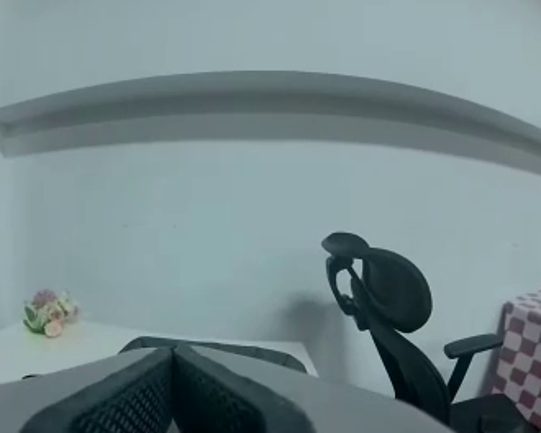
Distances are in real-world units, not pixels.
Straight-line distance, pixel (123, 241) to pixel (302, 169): 62.9 cm.
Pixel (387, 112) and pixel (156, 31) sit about 80.3 cm from each other.
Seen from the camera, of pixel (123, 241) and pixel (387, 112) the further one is pixel (387, 112).
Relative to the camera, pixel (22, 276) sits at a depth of 61.2 cm.
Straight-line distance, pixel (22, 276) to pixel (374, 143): 139.7 cm.
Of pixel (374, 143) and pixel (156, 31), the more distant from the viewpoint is pixel (374, 143).
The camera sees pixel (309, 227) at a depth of 82.1 cm.
